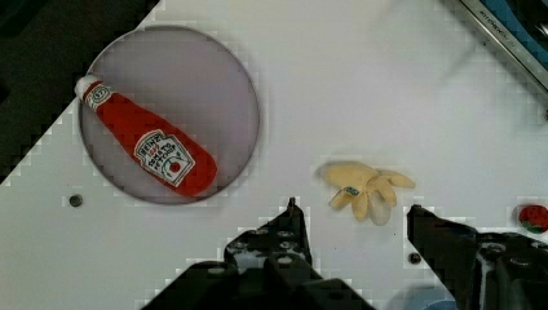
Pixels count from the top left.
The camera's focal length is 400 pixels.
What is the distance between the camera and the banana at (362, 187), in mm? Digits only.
553
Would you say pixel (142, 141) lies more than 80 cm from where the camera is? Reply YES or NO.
NO
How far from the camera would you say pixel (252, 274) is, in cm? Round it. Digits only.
11
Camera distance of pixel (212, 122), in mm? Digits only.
547
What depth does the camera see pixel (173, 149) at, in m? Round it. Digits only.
0.48
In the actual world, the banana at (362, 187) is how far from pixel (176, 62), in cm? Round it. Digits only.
31
